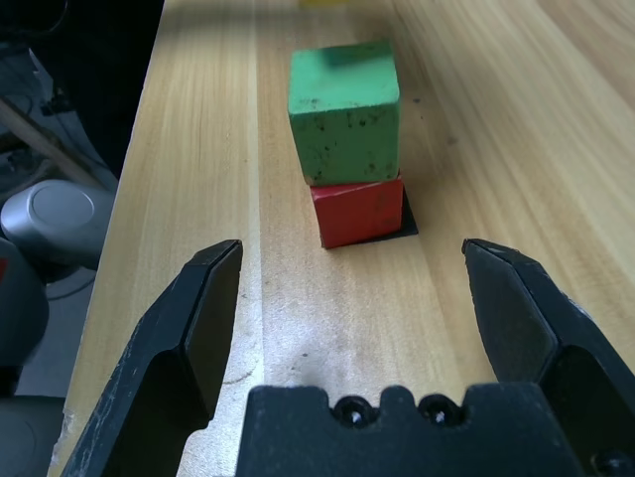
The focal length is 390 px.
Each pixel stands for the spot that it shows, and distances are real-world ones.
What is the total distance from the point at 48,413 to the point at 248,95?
0.992 ft

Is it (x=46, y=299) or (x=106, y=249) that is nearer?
(x=106, y=249)

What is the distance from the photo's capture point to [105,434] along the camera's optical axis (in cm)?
6.4

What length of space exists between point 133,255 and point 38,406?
212 mm

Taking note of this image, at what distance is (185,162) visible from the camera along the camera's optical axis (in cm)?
24.7

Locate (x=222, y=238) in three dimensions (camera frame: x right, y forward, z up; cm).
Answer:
(-4.8, 21.0, 0.0)

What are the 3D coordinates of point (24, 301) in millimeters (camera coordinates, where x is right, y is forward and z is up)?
(-263, 352, -57)

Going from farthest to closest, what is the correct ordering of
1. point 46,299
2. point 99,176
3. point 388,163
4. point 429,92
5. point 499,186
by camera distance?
1. point 99,176
2. point 46,299
3. point 429,92
4. point 499,186
5. point 388,163

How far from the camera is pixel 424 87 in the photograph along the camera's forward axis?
259 millimetres

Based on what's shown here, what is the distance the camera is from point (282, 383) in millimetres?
163

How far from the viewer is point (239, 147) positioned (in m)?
0.249

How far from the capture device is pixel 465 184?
0.683 ft

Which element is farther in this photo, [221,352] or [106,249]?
[106,249]

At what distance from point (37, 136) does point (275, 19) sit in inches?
41.23

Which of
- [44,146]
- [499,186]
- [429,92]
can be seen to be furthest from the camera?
[44,146]

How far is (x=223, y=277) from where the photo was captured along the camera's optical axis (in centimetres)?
10.7

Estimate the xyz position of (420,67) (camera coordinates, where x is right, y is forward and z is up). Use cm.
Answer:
(7.5, 27.2, 12.0)

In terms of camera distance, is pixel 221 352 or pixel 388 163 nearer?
pixel 221 352

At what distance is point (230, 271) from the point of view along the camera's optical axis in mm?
113

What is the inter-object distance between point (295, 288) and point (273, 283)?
1.1 cm

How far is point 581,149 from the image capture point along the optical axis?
21.1 centimetres

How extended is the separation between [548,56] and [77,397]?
1.104ft

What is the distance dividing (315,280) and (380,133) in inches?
3.05
